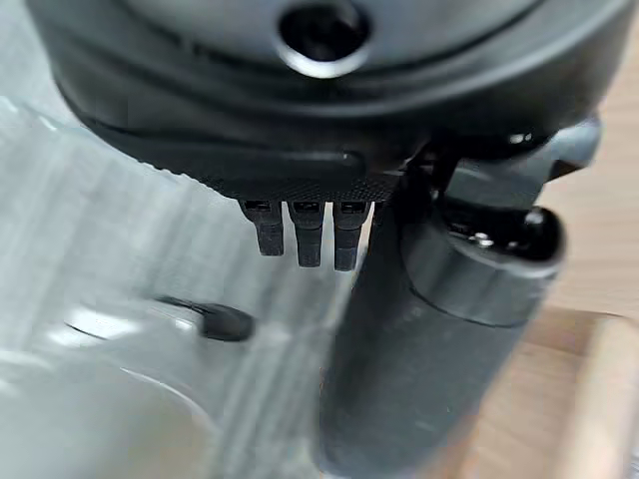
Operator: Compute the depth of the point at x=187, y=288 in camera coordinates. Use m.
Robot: Depth: 0.607 m.
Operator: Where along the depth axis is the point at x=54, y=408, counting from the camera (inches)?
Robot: Approximately 7.9 in.
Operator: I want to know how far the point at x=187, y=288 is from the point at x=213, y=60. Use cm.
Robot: It comes to 63.5 cm.
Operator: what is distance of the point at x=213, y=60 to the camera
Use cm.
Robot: About 4.4 cm.
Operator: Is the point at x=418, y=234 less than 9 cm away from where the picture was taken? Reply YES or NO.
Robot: YES
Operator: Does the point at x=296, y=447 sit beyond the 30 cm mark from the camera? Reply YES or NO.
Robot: YES
